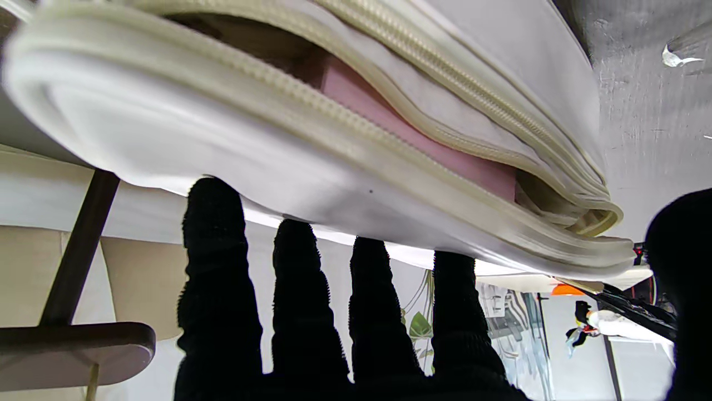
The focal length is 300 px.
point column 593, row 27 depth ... 149 mm.
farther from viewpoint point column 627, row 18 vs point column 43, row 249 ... Point column 43, row 249.
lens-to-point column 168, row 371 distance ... 361 mm.
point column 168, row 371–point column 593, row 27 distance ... 502 mm.
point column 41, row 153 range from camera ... 309 mm.
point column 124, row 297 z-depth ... 351 mm.
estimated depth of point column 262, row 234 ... 507 mm.
